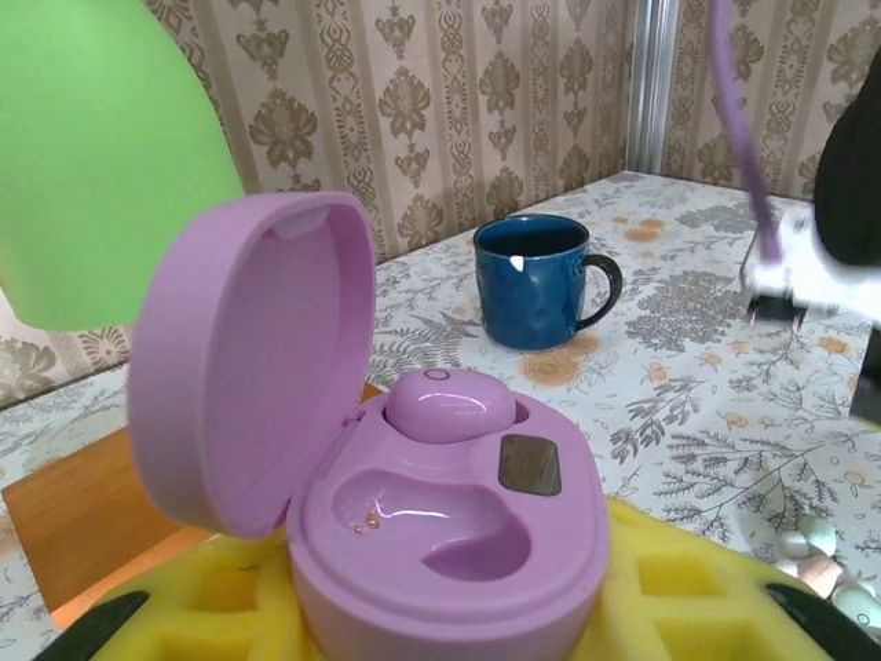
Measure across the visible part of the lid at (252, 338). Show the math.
True span ≈ 3.8 cm
Endpoints: (224, 531), (274, 195)
Span in the image = √((274 − 224)² + (531 − 195)²) = 340 px
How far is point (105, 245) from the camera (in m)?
0.152
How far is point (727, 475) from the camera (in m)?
0.305
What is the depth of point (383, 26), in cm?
53.3
